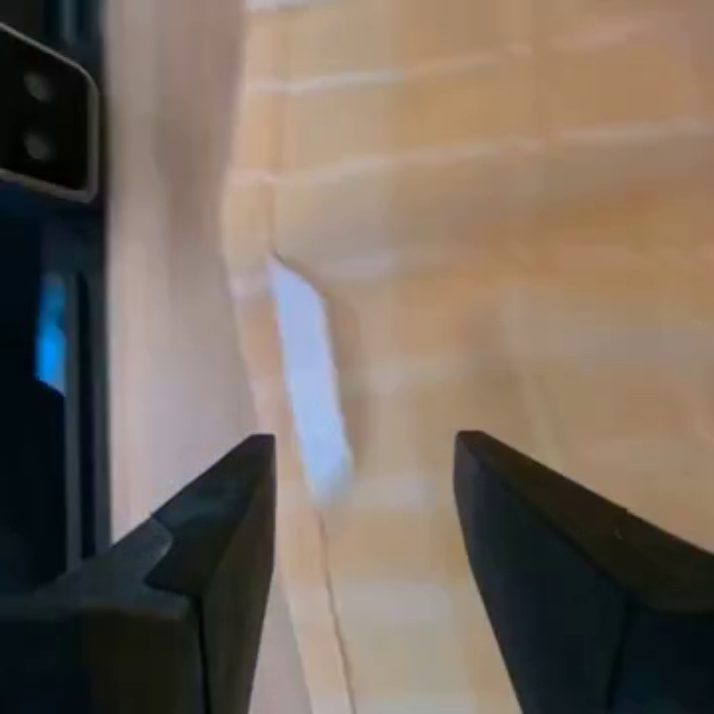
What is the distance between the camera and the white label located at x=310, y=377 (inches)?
Close to 7.1 in.

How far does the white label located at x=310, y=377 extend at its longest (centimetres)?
It's 6.4 cm long.

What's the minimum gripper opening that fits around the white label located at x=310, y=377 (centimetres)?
1.4 cm wide.

